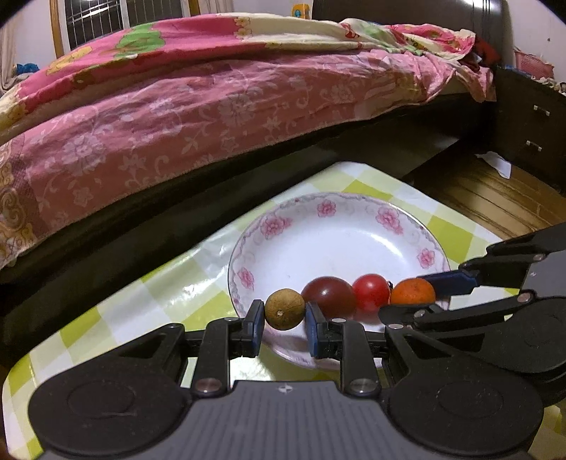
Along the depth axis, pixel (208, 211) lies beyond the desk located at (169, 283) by 41 millimeters.
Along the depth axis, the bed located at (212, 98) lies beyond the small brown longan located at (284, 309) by 89 millimeters.
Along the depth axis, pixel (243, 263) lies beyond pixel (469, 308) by 118 millimeters.
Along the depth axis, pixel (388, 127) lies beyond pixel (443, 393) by 357 millimeters.
